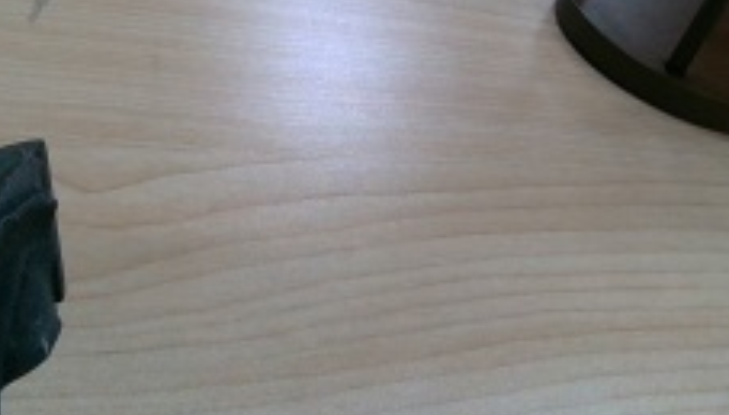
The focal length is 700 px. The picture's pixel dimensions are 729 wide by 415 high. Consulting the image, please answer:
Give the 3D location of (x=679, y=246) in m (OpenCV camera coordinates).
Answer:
(0.085, 0.010, 0.194)

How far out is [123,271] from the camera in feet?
0.471

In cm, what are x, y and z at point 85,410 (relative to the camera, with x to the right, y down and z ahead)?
(-4.9, 3.5, 12.2)

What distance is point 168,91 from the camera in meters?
0.186

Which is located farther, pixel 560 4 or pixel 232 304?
pixel 560 4

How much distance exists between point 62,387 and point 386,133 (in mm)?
108

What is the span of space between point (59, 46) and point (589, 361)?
15.8 centimetres

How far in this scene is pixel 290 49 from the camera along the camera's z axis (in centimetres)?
21.4

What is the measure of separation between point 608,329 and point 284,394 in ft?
0.258

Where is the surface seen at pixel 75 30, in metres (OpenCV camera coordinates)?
(-0.084, -0.051, 0.195)

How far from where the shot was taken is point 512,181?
0.642 feet

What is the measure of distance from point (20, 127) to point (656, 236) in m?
0.167

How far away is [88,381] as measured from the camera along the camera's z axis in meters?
0.126

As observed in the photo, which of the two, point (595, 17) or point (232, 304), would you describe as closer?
point (232, 304)

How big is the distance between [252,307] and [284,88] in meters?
0.077

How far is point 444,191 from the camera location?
18.6 centimetres

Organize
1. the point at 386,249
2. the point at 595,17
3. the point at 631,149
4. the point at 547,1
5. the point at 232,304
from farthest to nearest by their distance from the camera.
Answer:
the point at 547,1, the point at 595,17, the point at 631,149, the point at 386,249, the point at 232,304

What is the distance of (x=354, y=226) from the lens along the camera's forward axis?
168mm

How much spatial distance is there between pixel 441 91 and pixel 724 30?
13.1cm

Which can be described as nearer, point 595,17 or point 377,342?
point 377,342

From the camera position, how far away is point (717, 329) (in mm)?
175

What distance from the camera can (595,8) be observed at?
26.0 cm

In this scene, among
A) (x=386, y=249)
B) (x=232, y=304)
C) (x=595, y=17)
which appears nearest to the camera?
(x=232, y=304)
